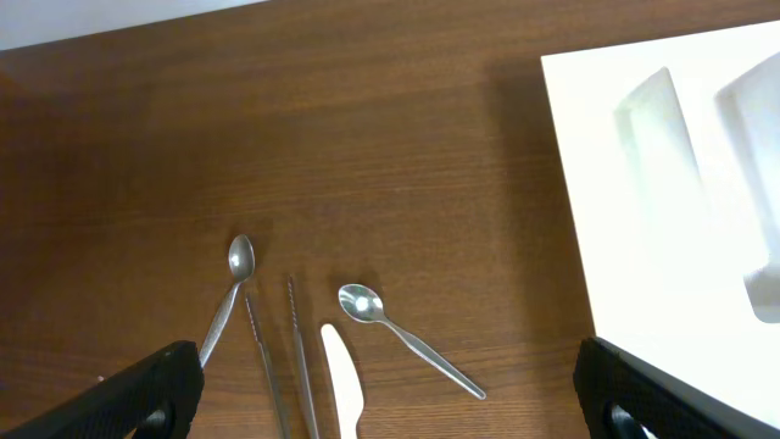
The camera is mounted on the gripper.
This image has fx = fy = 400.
[request] Approaching the slim spoon at (233, 293) to sweep it apart from the small spoon at (408, 332): come at it from the left or right, in camera terms? Return JSON.
[reply] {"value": "right"}
[request] Measuring x from the photo's centre, increasing to the right, is the slim spoon at (233, 293)'s horizontal error negative or positive? Return JSON.
[reply] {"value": "negative"}
